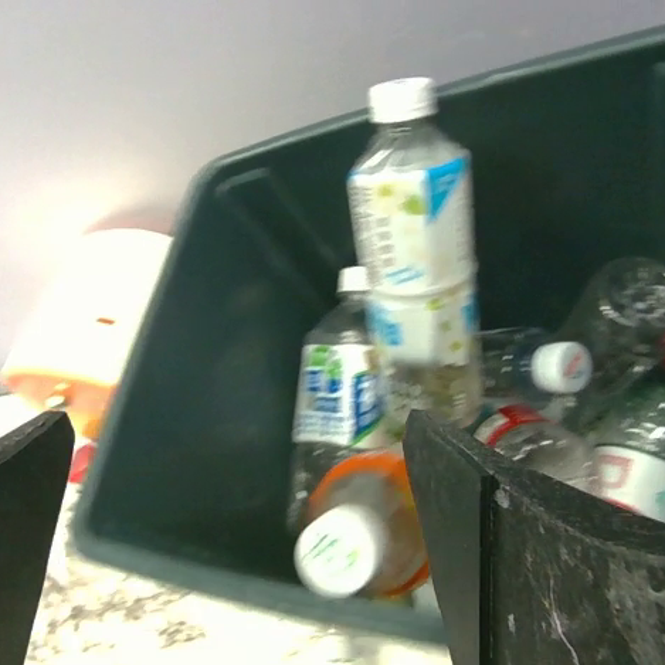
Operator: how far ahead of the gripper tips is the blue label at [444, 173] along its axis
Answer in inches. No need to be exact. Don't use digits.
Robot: seven inches
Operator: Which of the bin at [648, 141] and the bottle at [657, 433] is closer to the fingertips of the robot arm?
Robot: the bin
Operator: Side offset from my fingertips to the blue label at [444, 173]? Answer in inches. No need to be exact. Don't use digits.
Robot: four inches to the right
